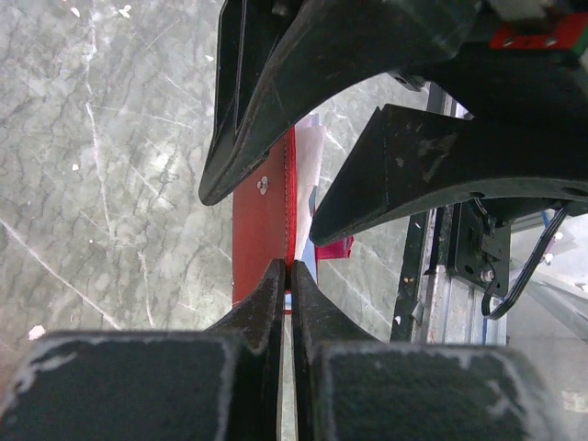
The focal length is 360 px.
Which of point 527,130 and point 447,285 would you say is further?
point 447,285

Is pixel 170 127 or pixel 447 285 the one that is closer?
pixel 170 127

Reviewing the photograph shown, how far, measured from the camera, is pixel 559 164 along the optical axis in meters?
0.10

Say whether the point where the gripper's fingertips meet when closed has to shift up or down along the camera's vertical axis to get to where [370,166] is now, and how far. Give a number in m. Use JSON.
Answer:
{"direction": "up", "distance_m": 0.043}

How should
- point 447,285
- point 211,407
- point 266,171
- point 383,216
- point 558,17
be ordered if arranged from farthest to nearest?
1. point 447,285
2. point 266,171
3. point 383,216
4. point 558,17
5. point 211,407

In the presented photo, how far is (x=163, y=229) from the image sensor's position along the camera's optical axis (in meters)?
0.23

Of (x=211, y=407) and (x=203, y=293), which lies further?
(x=203, y=293)

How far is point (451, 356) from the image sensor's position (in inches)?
1.27

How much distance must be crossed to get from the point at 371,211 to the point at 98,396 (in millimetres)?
127

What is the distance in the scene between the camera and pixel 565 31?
70 mm

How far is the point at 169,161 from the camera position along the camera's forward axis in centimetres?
24.7

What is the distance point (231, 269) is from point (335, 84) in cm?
17.6

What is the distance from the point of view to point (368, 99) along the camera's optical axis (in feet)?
1.13

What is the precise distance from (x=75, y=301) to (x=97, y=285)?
0.046ft

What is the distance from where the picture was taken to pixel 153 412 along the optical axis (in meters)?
0.03

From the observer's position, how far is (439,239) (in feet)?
1.09

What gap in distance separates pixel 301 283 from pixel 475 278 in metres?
0.27

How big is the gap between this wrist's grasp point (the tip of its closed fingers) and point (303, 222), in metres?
0.02

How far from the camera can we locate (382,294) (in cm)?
28.8

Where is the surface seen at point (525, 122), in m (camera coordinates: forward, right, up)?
(0.104, 0.068, 0.029)

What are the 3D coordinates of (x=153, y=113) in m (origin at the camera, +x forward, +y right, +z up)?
(0.252, -0.098, 0.077)

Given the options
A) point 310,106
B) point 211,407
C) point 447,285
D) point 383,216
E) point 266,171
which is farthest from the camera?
point 447,285

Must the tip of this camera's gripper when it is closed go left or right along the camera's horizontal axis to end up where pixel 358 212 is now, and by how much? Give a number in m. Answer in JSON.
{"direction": "right", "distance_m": 0.026}

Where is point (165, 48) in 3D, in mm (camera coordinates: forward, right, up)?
(270, -96, 132)

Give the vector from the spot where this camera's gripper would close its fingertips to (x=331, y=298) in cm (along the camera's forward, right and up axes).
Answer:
(11.9, 2.7, -3.7)

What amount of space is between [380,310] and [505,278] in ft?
0.49

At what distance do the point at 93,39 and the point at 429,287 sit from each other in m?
0.33
